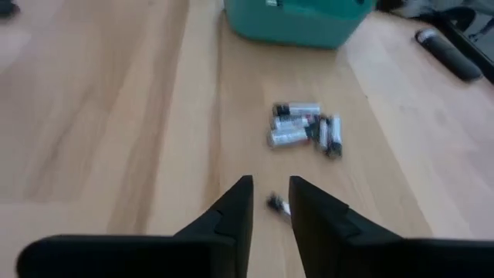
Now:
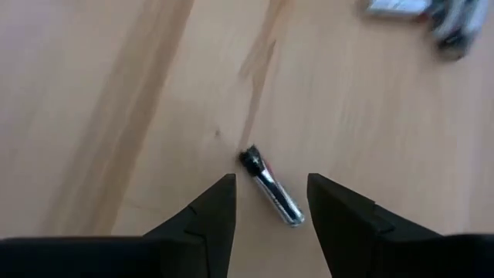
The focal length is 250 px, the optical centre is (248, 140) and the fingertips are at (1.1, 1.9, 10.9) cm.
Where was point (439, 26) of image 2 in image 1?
[319, 141]
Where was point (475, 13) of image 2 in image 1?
[334, 129]
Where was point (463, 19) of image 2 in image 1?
[330, 134]
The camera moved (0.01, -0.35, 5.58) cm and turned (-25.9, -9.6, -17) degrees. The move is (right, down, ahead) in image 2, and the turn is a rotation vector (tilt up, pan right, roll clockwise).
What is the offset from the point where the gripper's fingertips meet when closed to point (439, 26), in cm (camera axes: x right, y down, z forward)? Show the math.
Match in image 1: (319, 141)
Lens distortion: too large to triangulate
Depth ≈ 15.7 cm
Right of the camera ≈ 12.1 cm
Down from the camera ≈ -7.3 cm
Offset = (right, down, depth) − fingertips = (12.1, -7.3, 15.7) − (1.1, 1.9, 10.9) = (11.0, -9.2, 4.8) cm
Between the fingers? no
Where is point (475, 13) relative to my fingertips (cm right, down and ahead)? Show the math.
Match in image 1: (334, 129)
Lens distortion: small
Corrected for the turn = (334, 129) rotated by (25.9, 9.6, 17) degrees = (416, 40)
Parallax in x = 416 − 475 = -59 px
Pixels from centre = 416 − 248 = 168 px
Depth = (focal length × move right − pixels from centre × move ahead) / parallax = (250 × 0.01 − 168 × 5.58) / (-59) = (2.5 − 937.44) / (-59) = -934.94 / (-59) = 15.8 cm
Right of the camera = (x − centre x) × depth / focal length = (475 − 248) × 15.8 / 250 = 14.3 cm
Down from the camera = (y − centre y) × depth / focal length = (13 − 140) × 15.8 / 250 = -8.0 cm
Offset = (right, down, depth) − fingertips = (14.3, -8.0, 15.8) − (1.1, 1.9, 10.9) = (13.2, -9.9, 4.9) cm
Between the fingers? no
